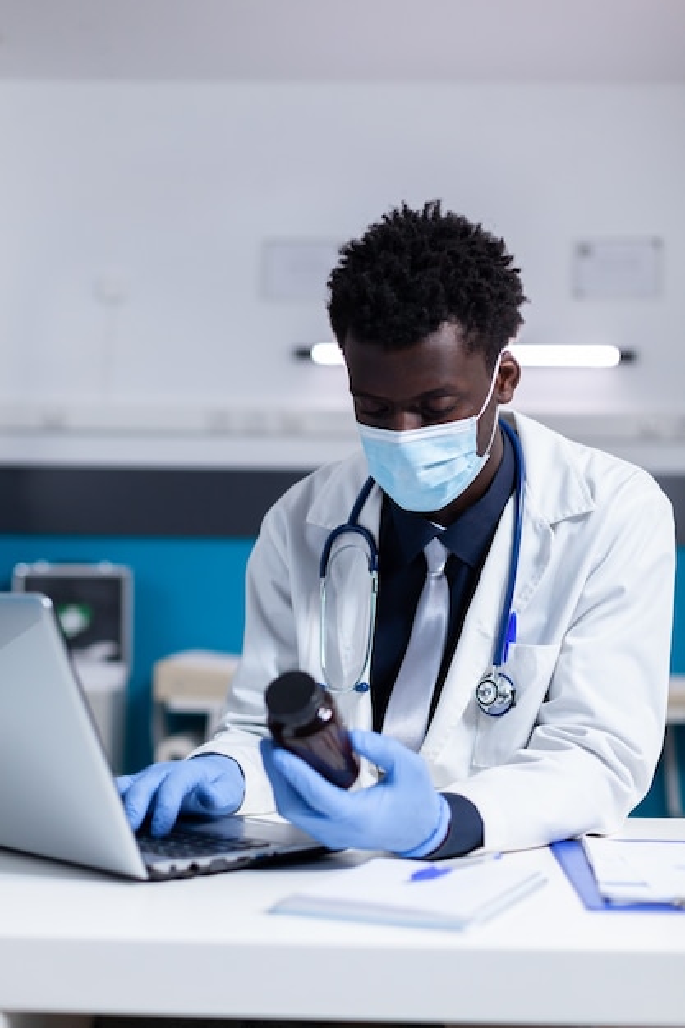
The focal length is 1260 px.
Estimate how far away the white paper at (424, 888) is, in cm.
84.6
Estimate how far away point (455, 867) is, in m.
0.950
